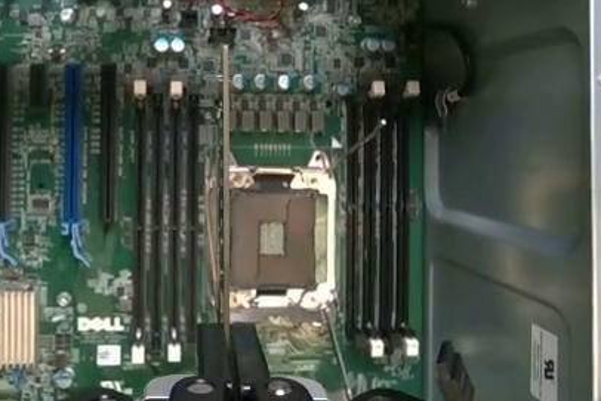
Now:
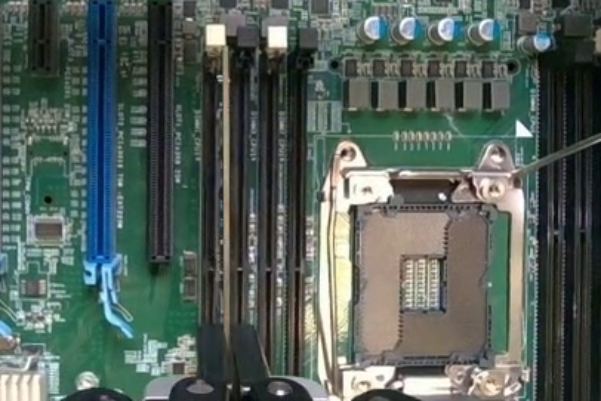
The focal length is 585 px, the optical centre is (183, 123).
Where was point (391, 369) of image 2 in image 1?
[253, 291]
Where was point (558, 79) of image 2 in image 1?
[356, 111]
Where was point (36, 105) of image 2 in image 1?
[33, 127]
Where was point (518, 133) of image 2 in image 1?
[333, 145]
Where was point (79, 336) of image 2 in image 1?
[59, 270]
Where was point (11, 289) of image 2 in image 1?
[17, 241]
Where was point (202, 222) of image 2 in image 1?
[134, 200]
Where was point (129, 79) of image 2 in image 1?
[90, 111]
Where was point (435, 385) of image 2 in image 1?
[279, 301]
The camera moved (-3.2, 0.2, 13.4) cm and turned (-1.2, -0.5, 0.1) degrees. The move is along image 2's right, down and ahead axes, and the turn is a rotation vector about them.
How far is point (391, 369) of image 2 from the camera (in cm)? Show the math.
In image 1: (253, 291)
Lens distortion: small
With the camera's turn undone = (253, 291) rotated by (1.2, 0.5, -0.1) degrees = (258, 278)
Shift in x = 258 - 391 = -133 px
Pixels from centre = 258 - 183 = 75 px
Depth = (focal length × move right - pixels from centre × move ahead) / shift = (585 × (-3.2) - 75 × 13.4) / (-133) = (-1872 - 1005) / (-133) = -2877 / (-133) = 21.6 cm
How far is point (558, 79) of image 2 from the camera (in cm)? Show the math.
In image 1: (356, 111)
Lens distortion: small
With the camera's turn undone = (356, 111) rotated by (1.2, 0.5, -0.1) degrees = (362, 98)
Shift in x = 362 - 558 = -196 px
Pixels from centre = 362 - 183 = 179 px
Depth = (focal length × move right - pixels from centre × move ahead) / shift = (585 × (-3.2) - 179 × 13.4) / (-196) = (-1872 - 2398.6) / (-196) = -4270.6 / (-196) = 21.8 cm
